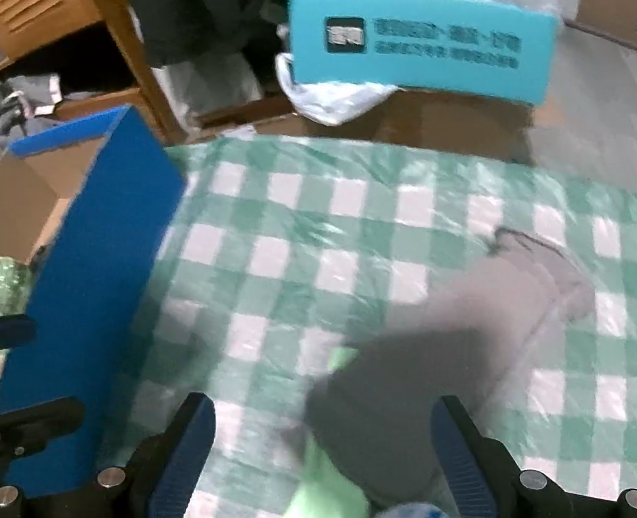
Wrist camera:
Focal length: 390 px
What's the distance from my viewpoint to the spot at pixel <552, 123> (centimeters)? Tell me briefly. 52.3 centimeters from the camera.
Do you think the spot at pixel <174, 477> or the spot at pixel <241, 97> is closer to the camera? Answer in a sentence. The spot at pixel <174, 477> is in front.
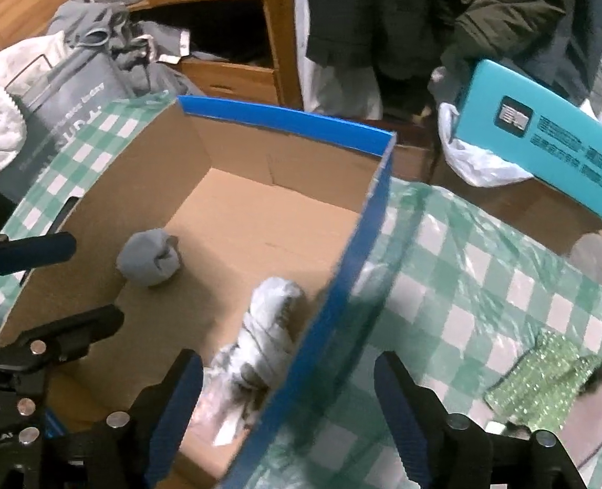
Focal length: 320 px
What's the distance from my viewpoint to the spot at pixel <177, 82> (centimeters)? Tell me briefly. 82.6 centimeters from the camera.
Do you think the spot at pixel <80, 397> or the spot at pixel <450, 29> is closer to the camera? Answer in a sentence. The spot at pixel <80, 397> is in front.
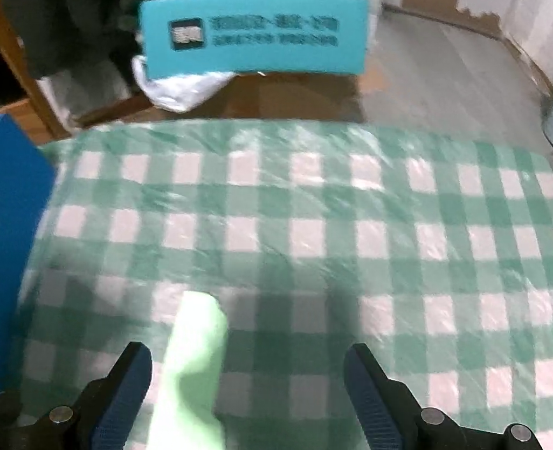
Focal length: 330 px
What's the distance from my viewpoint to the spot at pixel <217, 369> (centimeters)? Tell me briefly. 23.8 centimeters from the camera.
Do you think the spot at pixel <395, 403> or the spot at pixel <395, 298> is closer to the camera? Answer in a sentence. The spot at pixel <395, 403> is in front.
